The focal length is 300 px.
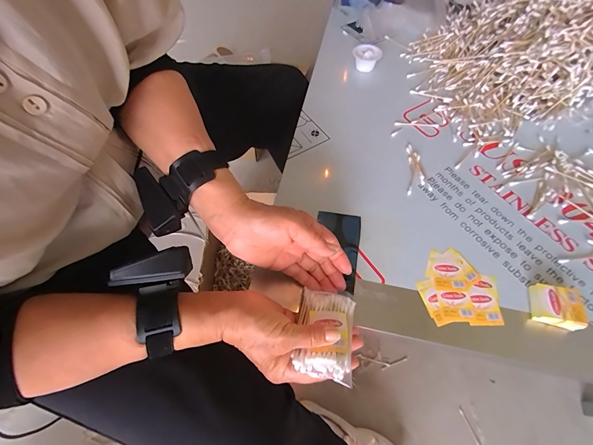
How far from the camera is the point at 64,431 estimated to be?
648 millimetres

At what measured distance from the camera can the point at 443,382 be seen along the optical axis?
0.705 meters

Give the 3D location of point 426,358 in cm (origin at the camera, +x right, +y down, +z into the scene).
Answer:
(32.1, 33.4, 72.8)

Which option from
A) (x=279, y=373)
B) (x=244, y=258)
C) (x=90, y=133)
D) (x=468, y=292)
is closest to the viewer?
(x=90, y=133)

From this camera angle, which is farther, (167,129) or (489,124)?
(489,124)

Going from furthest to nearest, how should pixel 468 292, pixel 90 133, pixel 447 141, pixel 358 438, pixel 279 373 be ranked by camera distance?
pixel 358 438, pixel 447 141, pixel 468 292, pixel 279 373, pixel 90 133

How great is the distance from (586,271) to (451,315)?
0.191 m

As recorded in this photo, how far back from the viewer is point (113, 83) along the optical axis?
0.246 metres

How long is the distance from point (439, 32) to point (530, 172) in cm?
36.1

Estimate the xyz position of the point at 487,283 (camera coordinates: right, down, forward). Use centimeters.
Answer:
(23.4, 7.5, 36.1)

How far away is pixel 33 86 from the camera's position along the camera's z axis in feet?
0.594

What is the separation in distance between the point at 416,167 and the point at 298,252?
243 millimetres

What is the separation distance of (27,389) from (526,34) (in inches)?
30.93

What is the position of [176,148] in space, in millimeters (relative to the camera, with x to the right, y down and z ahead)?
(-119, -73, 295)

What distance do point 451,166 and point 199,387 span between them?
44.8 cm

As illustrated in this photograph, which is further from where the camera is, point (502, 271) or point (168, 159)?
point (502, 271)

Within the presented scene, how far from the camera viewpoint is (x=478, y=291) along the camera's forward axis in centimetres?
35.6

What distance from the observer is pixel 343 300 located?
0.332m

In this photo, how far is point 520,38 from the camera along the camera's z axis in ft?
1.661

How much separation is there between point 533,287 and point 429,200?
6.28 inches

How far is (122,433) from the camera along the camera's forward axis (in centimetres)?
28.0

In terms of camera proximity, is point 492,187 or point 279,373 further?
point 492,187

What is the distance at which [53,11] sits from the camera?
18.6 centimetres
